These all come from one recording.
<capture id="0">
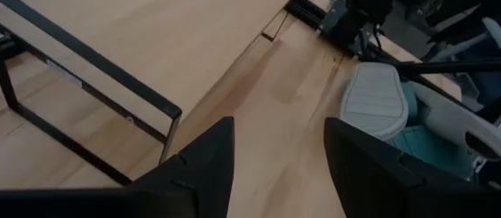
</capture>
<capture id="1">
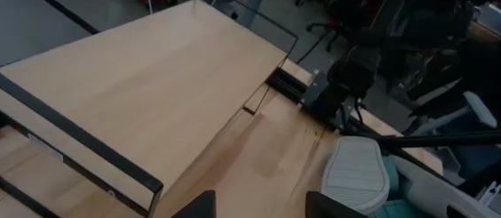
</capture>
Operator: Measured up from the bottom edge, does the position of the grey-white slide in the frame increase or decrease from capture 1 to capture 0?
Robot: increase
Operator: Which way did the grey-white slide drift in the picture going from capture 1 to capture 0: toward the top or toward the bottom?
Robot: toward the top
